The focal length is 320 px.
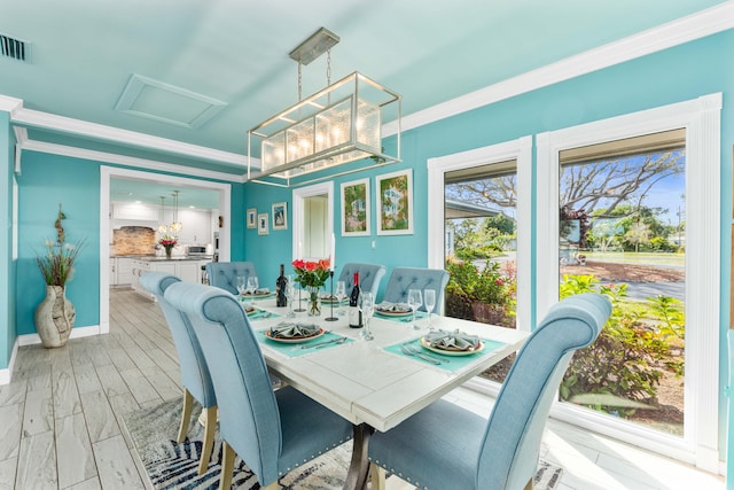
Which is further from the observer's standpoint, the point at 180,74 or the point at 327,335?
the point at 180,74

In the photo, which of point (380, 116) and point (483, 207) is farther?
point (483, 207)

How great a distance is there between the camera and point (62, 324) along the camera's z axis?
12.4 ft

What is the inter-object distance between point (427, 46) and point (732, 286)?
85.6 inches

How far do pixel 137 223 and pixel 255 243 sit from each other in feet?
19.7

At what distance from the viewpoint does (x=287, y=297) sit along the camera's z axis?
2.39 meters

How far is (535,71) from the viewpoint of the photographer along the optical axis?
2.35 metres

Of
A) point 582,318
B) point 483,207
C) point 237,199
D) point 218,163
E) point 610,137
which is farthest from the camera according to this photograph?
point 237,199

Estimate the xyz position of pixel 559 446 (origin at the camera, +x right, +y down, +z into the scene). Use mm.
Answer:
(1182, 1242, 1999)

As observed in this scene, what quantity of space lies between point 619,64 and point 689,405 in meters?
2.09

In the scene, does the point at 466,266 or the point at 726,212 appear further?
the point at 466,266

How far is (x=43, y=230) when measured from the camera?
395 centimetres

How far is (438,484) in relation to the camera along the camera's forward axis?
1.08 metres

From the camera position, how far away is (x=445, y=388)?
113 cm

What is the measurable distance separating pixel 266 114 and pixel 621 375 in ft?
11.8

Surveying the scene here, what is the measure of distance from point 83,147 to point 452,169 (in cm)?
453

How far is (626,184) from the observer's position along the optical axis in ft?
7.01

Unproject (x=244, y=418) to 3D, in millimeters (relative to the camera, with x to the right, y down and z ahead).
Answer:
(-437, 619, 1161)

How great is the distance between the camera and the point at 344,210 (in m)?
3.95

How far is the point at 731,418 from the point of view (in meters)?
0.92

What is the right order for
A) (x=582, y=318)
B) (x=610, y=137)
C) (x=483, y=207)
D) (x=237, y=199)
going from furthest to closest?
(x=237, y=199)
(x=483, y=207)
(x=610, y=137)
(x=582, y=318)

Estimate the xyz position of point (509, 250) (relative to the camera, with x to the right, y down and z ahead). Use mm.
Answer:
(1166, 47, 2654)

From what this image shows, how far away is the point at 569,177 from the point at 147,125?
161 inches
